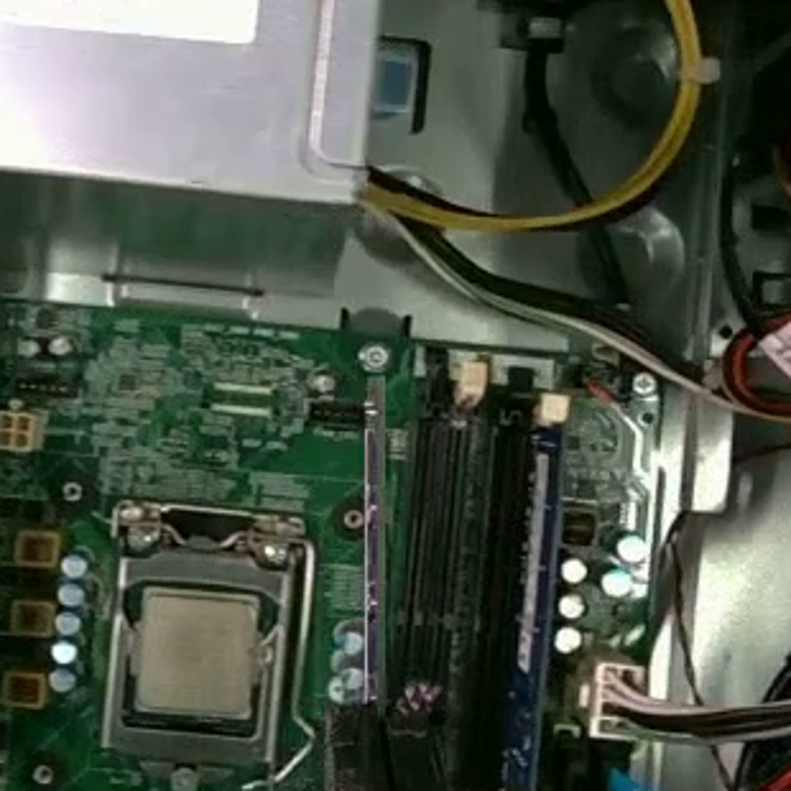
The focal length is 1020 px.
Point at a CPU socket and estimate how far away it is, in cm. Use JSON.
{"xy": [207, 600], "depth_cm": 26.2}
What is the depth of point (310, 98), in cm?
13.0
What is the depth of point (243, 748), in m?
0.262
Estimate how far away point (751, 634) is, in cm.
28.6
